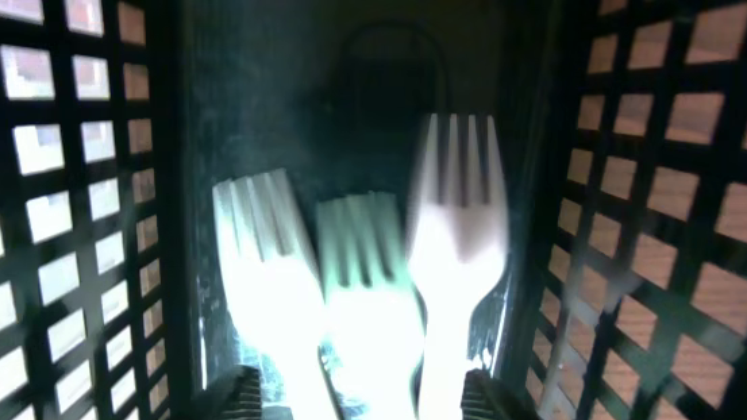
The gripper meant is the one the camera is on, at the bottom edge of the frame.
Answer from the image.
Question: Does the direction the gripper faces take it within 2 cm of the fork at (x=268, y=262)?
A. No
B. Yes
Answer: A

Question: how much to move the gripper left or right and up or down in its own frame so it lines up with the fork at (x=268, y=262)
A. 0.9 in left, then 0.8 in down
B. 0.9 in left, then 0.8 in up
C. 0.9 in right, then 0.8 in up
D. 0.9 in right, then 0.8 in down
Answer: B

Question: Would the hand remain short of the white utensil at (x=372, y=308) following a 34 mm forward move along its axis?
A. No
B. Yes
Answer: A

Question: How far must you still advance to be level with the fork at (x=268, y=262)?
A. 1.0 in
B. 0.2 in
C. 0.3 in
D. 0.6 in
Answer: A

